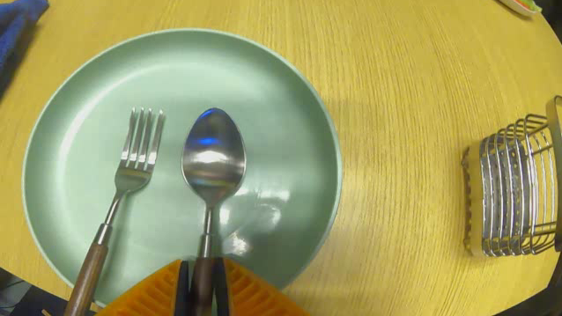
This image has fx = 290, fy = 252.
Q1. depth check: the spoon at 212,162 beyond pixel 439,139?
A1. no

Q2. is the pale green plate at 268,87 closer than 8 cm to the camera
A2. no

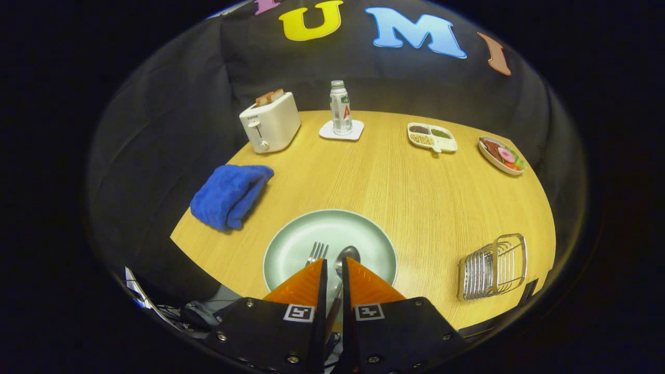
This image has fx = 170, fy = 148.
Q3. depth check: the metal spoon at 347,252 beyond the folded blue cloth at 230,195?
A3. no

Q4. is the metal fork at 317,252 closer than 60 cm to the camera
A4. yes

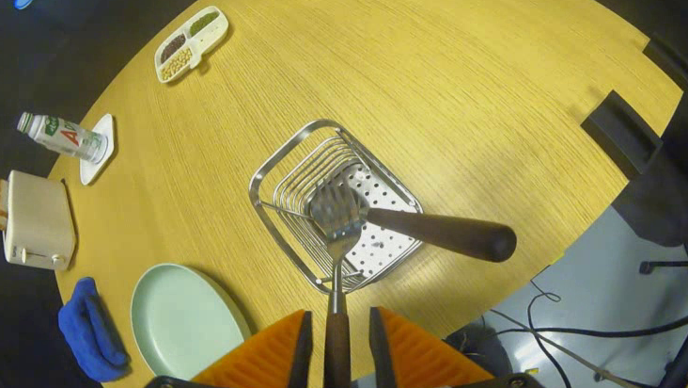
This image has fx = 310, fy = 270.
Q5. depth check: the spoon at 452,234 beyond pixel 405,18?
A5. no

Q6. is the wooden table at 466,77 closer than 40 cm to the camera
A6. yes

